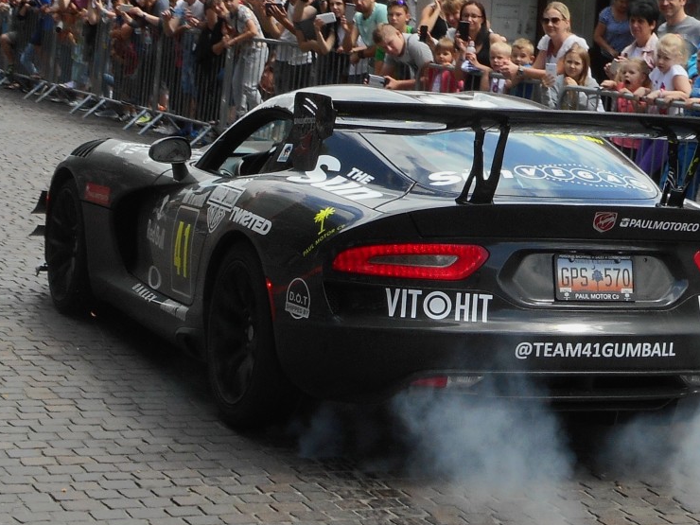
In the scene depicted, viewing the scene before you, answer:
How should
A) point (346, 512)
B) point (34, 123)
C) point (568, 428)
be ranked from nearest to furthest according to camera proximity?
point (346, 512) < point (568, 428) < point (34, 123)

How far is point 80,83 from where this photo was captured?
68.1 feet

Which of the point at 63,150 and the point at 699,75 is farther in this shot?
the point at 63,150

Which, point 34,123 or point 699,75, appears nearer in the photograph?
point 699,75

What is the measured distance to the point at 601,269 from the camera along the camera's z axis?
5.79 meters

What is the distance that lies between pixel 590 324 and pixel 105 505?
176 cm

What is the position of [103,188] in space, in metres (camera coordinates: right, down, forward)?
(-1.18, -0.36, 7.96)

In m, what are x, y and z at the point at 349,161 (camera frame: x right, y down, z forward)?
(0.00, -0.40, 6.41)

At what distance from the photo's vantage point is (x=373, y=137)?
21.4 feet

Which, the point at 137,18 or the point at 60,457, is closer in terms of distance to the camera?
the point at 60,457

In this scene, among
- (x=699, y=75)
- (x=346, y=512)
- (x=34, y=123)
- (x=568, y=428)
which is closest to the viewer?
(x=346, y=512)

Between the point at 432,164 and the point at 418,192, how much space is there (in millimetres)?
286

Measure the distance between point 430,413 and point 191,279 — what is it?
4.60 feet

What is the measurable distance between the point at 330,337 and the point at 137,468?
0.85 metres

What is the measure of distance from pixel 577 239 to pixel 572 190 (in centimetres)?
57

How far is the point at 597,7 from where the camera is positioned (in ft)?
66.9

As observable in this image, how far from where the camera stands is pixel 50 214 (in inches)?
341

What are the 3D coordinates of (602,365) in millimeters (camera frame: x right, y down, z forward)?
(881, 361, 5703)

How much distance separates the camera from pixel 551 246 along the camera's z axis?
18.8 ft

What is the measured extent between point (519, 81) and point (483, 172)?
251 inches

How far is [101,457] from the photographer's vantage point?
600 cm

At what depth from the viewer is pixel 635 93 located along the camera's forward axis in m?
11.1

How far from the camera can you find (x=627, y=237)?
5.76 metres
